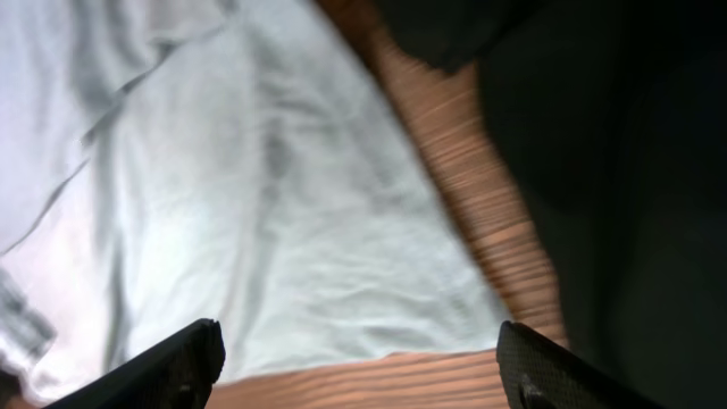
Give me the range from the camera to the surface at x=186, y=36. (Unit: cm)
16.0cm.
The surface at x=471, y=106 is how far from the camera? (Unit: cm)
13.0cm.
What distance is there between the surface at x=446, y=143 and the surface at x=662, y=83? (Unit: cm)
6.5cm.
Which is nearest the camera out of the surface at x=446, y=143 and the surface at x=478, y=312?
The surface at x=446, y=143.
